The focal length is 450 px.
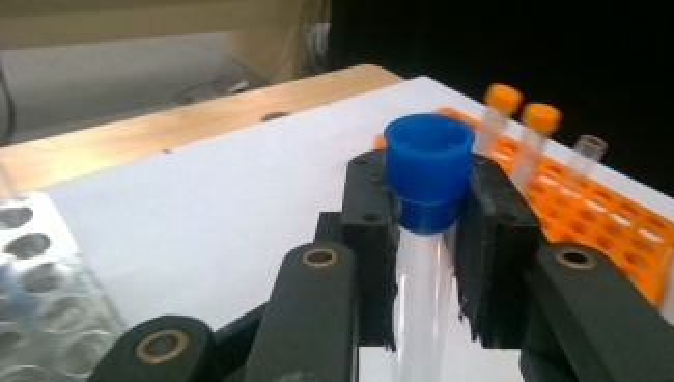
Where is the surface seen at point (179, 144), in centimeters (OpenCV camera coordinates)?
(-15.7, -4.7, 46.5)

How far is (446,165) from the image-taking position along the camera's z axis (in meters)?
0.088

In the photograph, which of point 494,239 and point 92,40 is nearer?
point 494,239

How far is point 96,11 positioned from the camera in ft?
4.583

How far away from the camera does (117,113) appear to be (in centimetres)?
174.1

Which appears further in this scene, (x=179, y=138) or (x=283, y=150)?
(x=179, y=138)

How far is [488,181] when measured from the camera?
0.092 m

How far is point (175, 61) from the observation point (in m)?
2.190

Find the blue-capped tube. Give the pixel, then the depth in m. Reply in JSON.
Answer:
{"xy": [430, 246], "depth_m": 0.097}

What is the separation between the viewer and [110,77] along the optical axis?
195.7 cm

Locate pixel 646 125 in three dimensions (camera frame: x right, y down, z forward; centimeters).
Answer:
(70.3, -14.8, 96.2)

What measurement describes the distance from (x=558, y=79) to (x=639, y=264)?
3.004ft

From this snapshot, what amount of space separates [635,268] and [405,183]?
28.8 cm

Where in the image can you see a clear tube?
(422, 316)

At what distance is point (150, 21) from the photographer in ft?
4.982

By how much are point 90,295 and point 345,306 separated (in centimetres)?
17.5

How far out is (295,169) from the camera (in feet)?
1.385

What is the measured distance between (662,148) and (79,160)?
43.44 inches

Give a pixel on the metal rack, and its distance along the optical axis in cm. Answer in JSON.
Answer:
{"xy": [5, 316], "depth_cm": 18.7}

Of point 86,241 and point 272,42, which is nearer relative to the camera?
point 86,241
